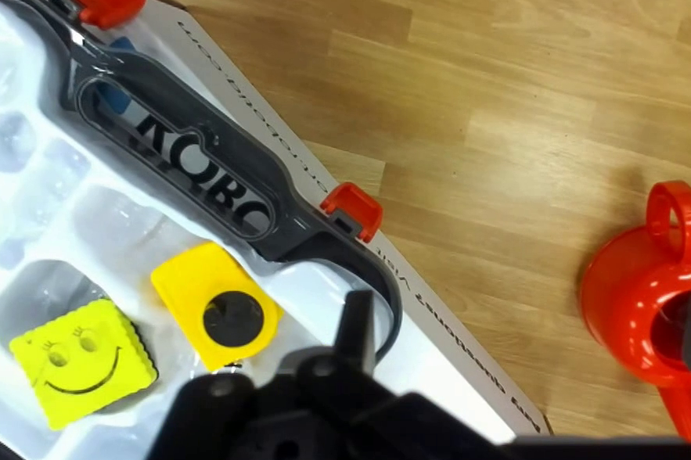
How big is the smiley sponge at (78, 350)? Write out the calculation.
Physical size ≈ 5.1 cm
Endpoints: (62, 316), (105, 407)
Size in the image = √((105 - 62)² + (407 - 316)²) = 101 px
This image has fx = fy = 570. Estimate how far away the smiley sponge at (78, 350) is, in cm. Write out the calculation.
Depth = focal length × physical size / size in the image = 570 × 5.1 / 101 = 28.8 cm
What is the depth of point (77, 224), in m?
0.283
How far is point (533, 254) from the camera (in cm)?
44.5
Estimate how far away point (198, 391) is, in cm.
10.5
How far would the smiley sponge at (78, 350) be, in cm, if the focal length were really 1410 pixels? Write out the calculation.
Depth = focal length × physical size / size in the image = 1410 × 5.1 / 101 = 71.2 cm
